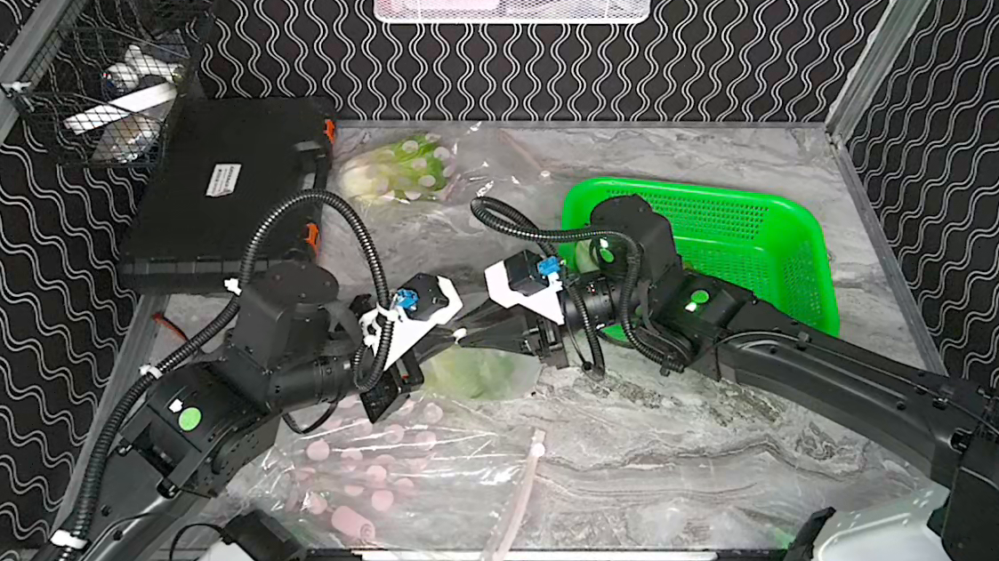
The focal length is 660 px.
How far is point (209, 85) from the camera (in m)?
1.203
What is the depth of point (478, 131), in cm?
118.3
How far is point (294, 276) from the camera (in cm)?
51.4
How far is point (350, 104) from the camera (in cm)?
124.3
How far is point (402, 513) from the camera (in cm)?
82.3
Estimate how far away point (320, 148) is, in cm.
112.0
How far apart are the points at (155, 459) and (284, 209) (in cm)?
18.9
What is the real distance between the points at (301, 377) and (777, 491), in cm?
63.5
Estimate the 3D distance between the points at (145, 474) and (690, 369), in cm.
43.3
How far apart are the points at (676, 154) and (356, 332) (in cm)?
78.3
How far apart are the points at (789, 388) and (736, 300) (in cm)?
8.5
